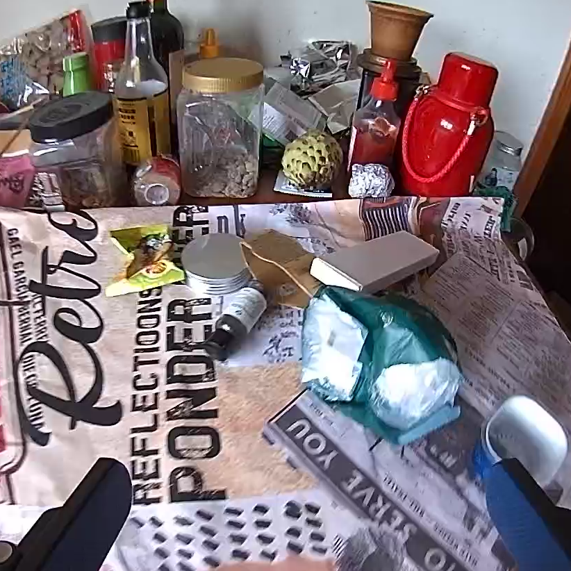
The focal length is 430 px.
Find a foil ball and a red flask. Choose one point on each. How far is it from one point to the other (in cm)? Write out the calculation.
Foil ball: at (369, 179), depth ≈ 45.5 cm
Red flask: at (447, 126), depth ≈ 41.5 cm
Offset across the image ≈ 10.2 cm
Depth offset = 45.5 - 41.5 = 4.0 cm
Distance = √(offset across the image² + depth offset²) = √(10.2² + 4.0²) = 11.0 cm
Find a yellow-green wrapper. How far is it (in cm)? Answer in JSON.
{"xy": [144, 260], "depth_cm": 39.3}
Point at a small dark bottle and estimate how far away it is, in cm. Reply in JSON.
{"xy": [237, 318], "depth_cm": 33.8}
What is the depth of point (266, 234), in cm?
38.7
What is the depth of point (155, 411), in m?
0.31
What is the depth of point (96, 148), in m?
0.36
